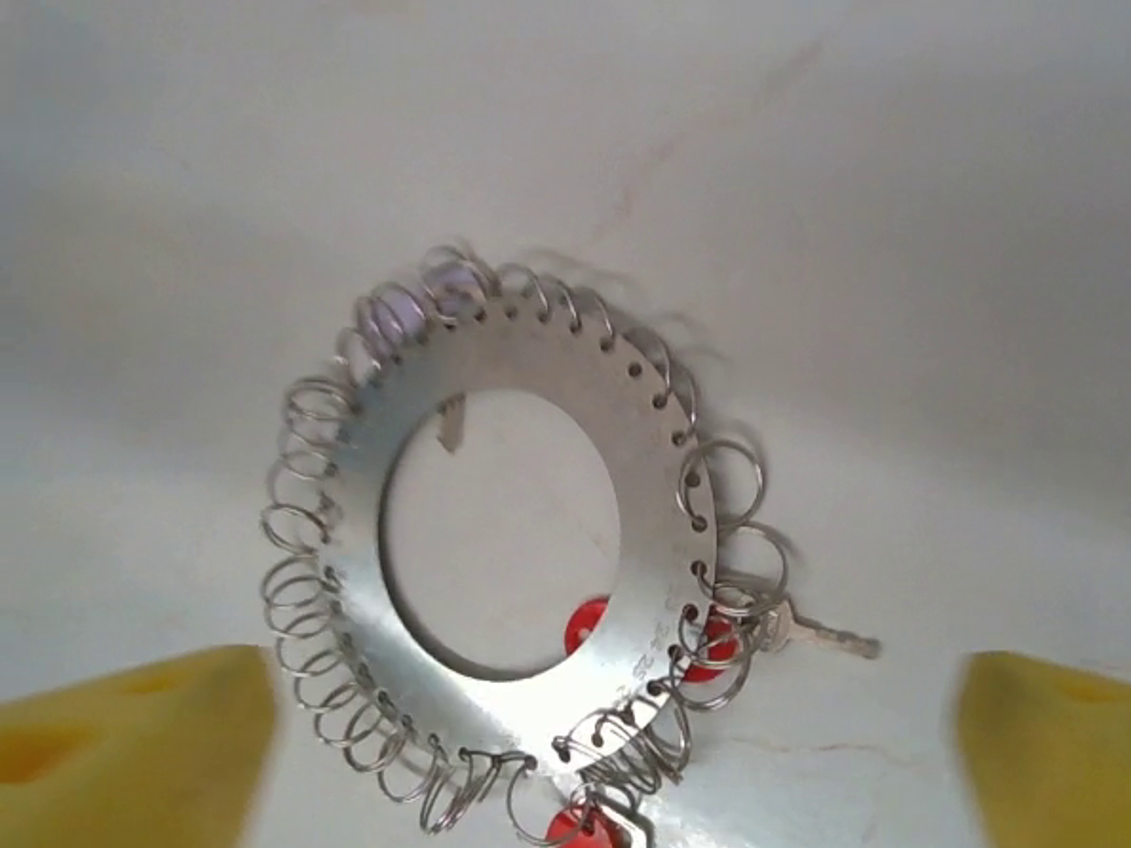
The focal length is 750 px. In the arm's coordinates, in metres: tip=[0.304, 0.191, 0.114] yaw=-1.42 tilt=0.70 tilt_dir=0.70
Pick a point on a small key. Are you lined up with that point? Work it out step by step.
Small key: pixel (784, 626)
Going straight down, the gripper lands at: (781, 596)
Gap right in the picture ≈ 0.000 m
Gap up in the picture ≈ -0.008 m
Picture right, in the arm's axes = (cos(yaw), sin(yaw)) = (cos(-1.42), sin(-1.42)) = (0.150, -0.989)
Picture up, in the arm's axes = (-sin(yaw), cos(yaw)) = (0.989, 0.150)
Move = gap right * picture right + gap up * picture up = 0.000 * (0.150, -0.989) + (-0.008) * (0.989, 0.150) = (-0.008, -0.001) m
Goal = tip + move = (0.304, 0.191) + (-0.008, -0.001) = (0.296, 0.190) m
Distance to move = sqrt((-0.008)^2 + (-0.001)^2) = 0.008 m
Lined up (within 0.02 m)? 0.008 < 0.02, so yes
